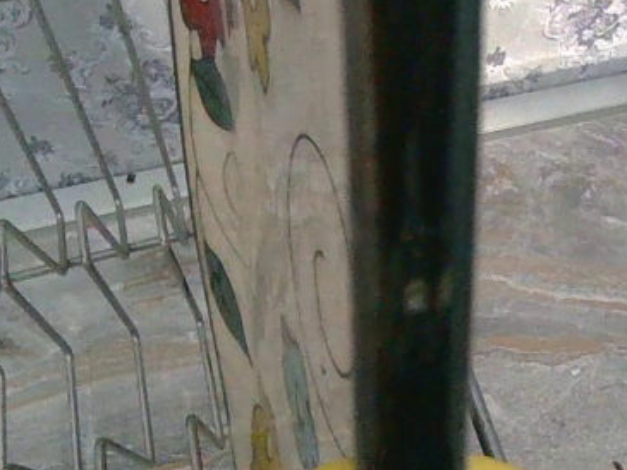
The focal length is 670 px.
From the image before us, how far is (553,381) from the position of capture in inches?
10.79

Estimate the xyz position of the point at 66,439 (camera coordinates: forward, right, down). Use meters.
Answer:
(0.284, -0.099, 0.083)

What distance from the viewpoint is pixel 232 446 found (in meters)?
0.256

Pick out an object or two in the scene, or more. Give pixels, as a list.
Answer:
- square flowered plate (256, 175)

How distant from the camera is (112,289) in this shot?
316 mm

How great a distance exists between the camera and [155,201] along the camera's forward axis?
0.335 meters

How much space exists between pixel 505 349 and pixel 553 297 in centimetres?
3.4

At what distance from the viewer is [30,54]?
29.3cm

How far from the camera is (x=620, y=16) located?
0.337m

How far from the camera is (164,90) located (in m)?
0.324

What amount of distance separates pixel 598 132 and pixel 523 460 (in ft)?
0.576

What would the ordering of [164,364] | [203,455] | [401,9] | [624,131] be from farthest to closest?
[624,131], [164,364], [203,455], [401,9]

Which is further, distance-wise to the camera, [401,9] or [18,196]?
[18,196]

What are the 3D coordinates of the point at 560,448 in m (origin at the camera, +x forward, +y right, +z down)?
(0.260, 0.100, 0.087)

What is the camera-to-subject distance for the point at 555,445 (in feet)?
0.858

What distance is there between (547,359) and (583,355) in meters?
0.016

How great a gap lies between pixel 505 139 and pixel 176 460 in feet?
0.711

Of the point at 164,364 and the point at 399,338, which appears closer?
the point at 399,338
